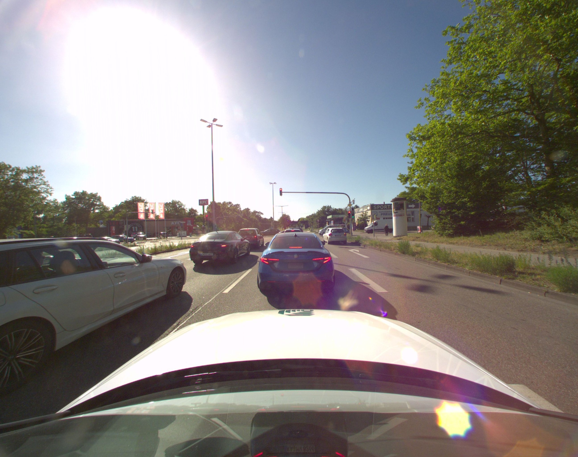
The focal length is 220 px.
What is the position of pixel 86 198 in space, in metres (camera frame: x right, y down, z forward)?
(-72.03, -9.67, 75.26)

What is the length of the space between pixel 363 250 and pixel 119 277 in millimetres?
13512

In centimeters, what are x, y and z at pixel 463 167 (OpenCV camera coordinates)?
(1144, -394, 1450)

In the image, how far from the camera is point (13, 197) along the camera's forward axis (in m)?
20.4

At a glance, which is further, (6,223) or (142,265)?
(6,223)

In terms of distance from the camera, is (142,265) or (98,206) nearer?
(142,265)

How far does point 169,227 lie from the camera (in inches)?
2866

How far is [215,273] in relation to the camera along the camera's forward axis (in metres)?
7.44

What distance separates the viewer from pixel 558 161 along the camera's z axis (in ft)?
35.7

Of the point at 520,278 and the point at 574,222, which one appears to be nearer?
the point at 520,278

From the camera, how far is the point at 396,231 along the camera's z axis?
2244cm

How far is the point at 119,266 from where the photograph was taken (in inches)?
137

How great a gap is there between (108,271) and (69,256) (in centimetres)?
173

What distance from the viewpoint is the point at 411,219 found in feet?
180

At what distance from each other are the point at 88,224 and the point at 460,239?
104 metres

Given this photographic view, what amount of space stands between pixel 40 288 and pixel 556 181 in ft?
52.8

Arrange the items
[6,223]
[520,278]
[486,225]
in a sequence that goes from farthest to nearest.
[6,223] > [486,225] > [520,278]

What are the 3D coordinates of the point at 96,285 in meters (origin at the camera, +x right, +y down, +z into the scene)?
(-2.71, 0.79, 2.98)

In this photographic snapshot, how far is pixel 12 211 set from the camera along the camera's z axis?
1923 centimetres

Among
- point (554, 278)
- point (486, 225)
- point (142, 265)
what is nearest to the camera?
point (142, 265)

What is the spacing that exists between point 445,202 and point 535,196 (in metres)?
4.49

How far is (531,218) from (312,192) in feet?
57.6

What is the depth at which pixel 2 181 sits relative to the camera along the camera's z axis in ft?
63.1
